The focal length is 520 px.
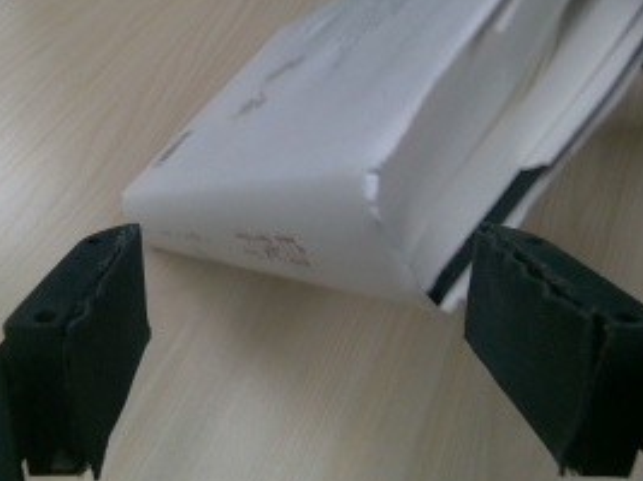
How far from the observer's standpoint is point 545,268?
3.25 inches

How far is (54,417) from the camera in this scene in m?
0.065

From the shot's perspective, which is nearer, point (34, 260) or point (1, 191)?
point (34, 260)

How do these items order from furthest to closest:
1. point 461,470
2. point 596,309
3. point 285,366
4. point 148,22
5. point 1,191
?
point 148,22, point 1,191, point 285,366, point 461,470, point 596,309

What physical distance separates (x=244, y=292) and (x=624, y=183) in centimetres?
22.3

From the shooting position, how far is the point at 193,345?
10.22 inches

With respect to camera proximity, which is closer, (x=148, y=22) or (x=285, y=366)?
(x=285, y=366)

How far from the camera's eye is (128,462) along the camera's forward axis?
226 millimetres

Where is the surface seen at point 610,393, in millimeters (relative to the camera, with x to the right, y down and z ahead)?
(36, 19, 71)

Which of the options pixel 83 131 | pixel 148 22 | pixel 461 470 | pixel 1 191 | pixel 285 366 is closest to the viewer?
pixel 461 470

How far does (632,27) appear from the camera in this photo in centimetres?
18.8

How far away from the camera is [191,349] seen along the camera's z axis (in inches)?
10.15

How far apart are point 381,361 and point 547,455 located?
0.076 m

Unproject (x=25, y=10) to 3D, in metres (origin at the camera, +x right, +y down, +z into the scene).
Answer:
(-0.278, -0.217, 0.453)

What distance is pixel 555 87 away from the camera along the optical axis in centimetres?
18.0

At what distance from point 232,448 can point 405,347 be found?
0.094m

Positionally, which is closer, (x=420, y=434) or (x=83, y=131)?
(x=420, y=434)

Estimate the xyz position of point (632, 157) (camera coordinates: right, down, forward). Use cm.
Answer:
(18.0, -4.9, 32.9)

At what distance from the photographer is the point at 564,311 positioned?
0.251 ft

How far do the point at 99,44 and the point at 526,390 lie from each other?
1.433ft

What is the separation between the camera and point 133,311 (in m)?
0.087

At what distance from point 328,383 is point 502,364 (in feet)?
0.548

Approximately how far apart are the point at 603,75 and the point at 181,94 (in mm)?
276
